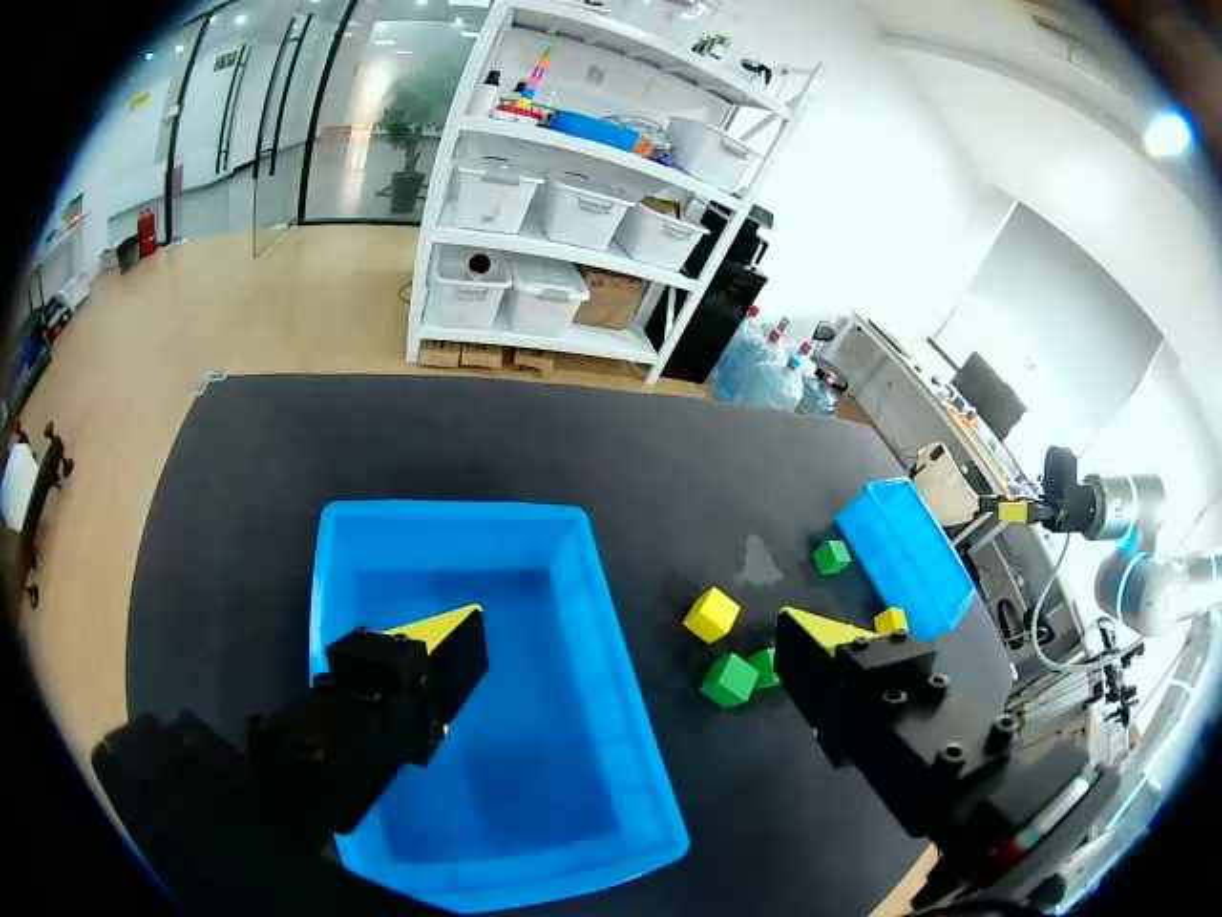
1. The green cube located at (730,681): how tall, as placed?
2.7 centimetres
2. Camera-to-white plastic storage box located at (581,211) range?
119.7 centimetres
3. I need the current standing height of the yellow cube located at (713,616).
2.9 centimetres
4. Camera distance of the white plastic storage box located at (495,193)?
104.1 centimetres
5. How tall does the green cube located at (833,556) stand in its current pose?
3.0 centimetres
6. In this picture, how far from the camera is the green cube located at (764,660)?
29.2 centimetres
